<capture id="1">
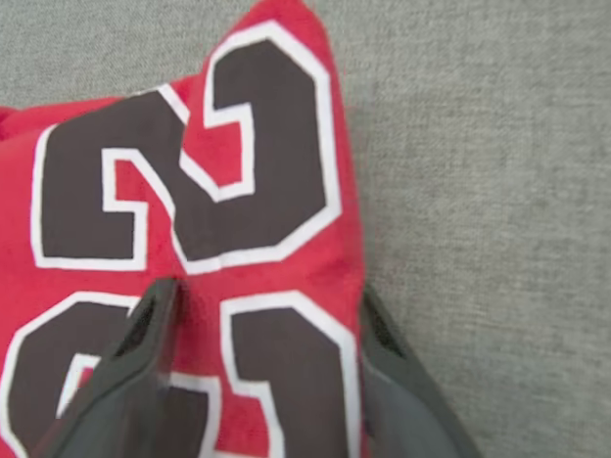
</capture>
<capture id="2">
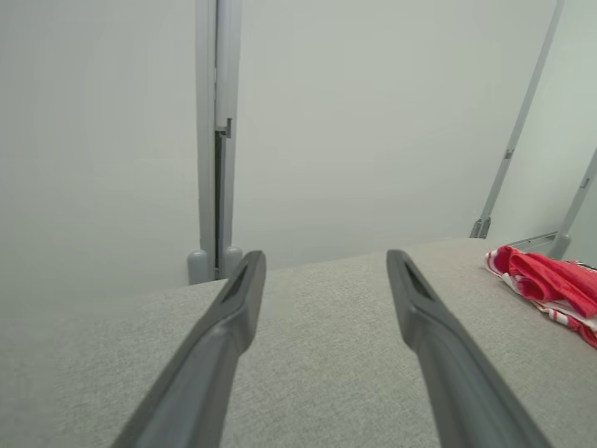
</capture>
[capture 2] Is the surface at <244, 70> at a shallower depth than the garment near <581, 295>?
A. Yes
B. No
B
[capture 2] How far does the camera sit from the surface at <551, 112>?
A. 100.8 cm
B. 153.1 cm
A
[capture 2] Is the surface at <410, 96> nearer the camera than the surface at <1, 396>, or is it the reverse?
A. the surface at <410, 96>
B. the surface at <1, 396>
B
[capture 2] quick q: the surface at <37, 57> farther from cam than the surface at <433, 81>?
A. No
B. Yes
A
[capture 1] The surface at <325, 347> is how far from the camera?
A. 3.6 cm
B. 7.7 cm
B
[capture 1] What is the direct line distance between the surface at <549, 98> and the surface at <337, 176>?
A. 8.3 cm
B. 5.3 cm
B
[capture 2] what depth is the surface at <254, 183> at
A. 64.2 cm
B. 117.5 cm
A
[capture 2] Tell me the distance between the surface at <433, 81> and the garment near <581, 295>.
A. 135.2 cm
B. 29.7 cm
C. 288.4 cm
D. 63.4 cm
D
